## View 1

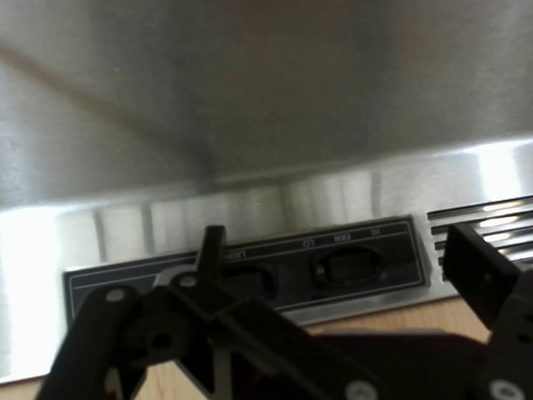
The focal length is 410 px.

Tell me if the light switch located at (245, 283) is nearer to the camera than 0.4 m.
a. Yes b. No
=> a
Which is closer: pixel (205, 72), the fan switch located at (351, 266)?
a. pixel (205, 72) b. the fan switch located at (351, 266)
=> a
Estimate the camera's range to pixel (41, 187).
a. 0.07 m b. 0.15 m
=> b
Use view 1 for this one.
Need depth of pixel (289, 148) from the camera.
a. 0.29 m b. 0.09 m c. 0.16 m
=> c
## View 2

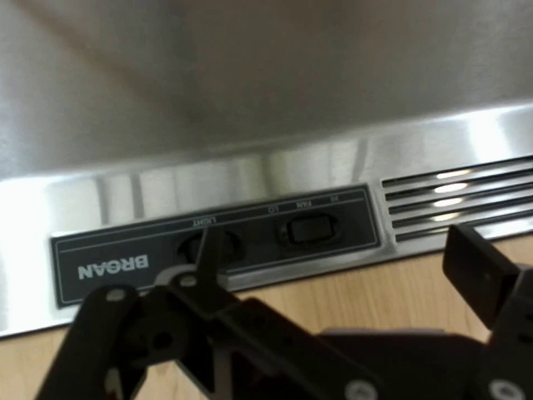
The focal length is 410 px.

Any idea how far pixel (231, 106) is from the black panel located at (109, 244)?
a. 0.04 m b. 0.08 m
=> b
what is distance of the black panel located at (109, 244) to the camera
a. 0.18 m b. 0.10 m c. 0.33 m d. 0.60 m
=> a
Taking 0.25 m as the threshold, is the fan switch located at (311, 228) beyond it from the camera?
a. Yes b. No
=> b
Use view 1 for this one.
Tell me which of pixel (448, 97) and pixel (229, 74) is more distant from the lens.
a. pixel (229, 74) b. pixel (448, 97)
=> b
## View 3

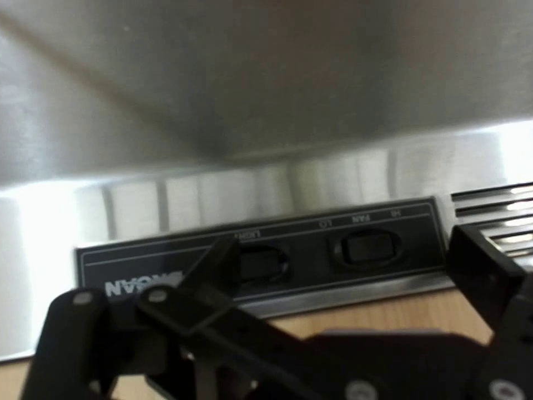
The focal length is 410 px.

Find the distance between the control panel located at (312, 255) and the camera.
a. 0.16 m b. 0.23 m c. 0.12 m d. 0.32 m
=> a
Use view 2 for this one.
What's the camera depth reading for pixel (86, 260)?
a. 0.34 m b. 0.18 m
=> b
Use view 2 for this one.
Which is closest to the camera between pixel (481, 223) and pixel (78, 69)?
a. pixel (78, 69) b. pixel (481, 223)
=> a
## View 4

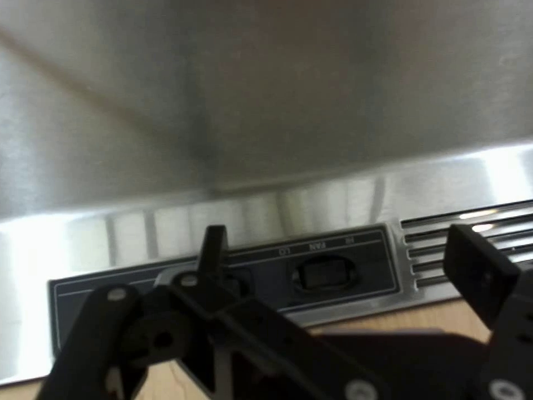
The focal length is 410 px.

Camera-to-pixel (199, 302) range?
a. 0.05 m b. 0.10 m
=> b
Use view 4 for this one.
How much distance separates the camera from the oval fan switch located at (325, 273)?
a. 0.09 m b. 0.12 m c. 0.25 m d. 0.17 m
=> d
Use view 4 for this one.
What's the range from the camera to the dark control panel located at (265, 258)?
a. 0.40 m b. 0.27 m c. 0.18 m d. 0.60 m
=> c
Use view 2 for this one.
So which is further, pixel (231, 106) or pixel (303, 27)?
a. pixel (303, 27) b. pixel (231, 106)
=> b
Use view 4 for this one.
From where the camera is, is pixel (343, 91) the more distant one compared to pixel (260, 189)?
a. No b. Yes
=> a
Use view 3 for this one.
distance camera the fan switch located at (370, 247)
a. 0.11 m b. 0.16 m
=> b
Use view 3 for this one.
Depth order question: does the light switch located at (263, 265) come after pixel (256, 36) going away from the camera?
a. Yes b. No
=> a
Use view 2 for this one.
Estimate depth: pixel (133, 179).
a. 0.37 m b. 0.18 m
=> b
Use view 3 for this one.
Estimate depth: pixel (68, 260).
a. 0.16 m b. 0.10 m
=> a
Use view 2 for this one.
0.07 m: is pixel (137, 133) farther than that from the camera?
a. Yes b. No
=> a
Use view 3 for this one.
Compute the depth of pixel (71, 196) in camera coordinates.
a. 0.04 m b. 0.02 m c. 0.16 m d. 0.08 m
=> c
